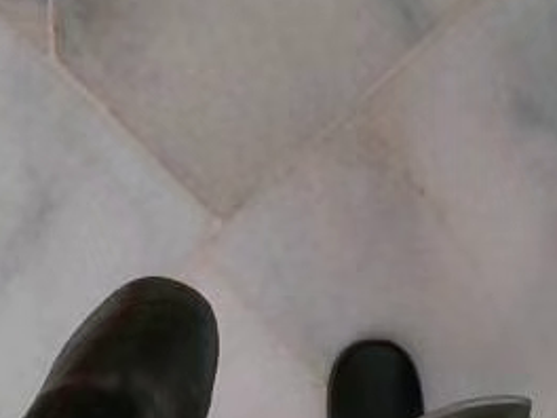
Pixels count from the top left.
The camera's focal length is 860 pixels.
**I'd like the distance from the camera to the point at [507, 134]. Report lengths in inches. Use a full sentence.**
Looking through the camera, the point at [507, 134] is about 24.9 inches away.

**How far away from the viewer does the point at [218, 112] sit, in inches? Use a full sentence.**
From where the picture was taken, the point at [218, 112] is about 25.3 inches away.

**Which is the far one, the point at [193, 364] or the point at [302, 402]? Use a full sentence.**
Comparing the point at [302, 402] and the point at [193, 364], the more distant object is the point at [302, 402].

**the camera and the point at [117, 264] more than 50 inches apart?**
no

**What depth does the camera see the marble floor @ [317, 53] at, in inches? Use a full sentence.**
Relative to the camera, the marble floor @ [317, 53] sits at a depth of 25.3 inches.

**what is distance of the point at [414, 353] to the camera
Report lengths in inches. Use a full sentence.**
The distance from the camera to the point at [414, 353] is 24.6 inches.

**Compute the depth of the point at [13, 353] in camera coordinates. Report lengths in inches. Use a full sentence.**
Along the camera's viewing axis, the point at [13, 353] is 25.2 inches out.

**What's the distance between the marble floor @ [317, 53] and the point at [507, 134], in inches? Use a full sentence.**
The distance from the marble floor @ [317, 53] to the point at [507, 134] is 6.0 inches.

